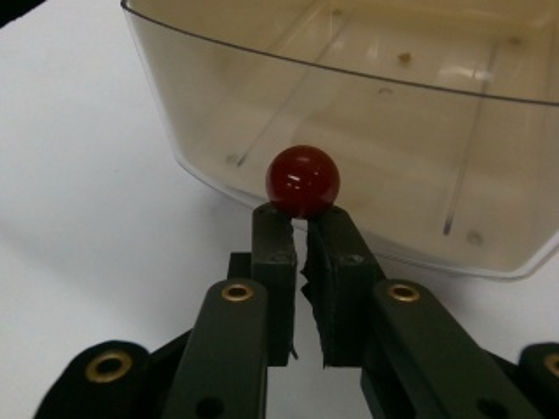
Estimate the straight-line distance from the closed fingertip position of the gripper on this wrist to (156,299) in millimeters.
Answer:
69

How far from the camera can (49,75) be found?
0.762 ft

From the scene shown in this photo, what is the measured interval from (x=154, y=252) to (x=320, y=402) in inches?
3.42

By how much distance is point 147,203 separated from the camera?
0.173 meters

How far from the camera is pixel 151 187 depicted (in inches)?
7.03

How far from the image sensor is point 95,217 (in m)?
0.170

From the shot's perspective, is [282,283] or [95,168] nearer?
[282,283]

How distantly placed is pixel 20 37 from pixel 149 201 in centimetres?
19.2

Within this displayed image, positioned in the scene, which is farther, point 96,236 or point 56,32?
point 56,32

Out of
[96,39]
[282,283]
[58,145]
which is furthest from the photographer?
[96,39]

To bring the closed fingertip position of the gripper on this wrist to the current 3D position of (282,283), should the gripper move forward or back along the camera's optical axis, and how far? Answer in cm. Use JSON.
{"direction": "back", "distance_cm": 3.9}

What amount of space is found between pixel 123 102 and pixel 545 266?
0.219 m

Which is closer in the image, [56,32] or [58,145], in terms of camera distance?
[58,145]

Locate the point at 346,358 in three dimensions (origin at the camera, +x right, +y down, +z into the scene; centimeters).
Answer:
(1.3, 2.9, 7.4)

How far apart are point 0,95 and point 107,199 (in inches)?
4.76

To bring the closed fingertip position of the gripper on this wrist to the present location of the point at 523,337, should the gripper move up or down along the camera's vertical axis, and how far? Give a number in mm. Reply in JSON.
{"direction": "down", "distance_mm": 37}

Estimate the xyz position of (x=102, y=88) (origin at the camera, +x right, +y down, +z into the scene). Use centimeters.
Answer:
(-10.7, -7.3, 22.4)

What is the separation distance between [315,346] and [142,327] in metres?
0.064

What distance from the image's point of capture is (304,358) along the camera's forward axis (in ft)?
0.427

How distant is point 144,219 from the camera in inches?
6.62

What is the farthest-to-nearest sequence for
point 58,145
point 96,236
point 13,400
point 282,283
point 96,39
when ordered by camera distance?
point 96,39
point 58,145
point 96,236
point 13,400
point 282,283

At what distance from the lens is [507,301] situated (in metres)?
0.137

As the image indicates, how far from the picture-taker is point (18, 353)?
136 mm

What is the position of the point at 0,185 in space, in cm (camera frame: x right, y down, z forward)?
(-13.9, -1.2, 18.3)

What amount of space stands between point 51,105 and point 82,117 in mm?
25

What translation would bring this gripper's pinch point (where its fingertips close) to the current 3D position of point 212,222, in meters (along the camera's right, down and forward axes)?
(-0.034, -0.001, 0.052)

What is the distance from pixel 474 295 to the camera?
13.9 centimetres
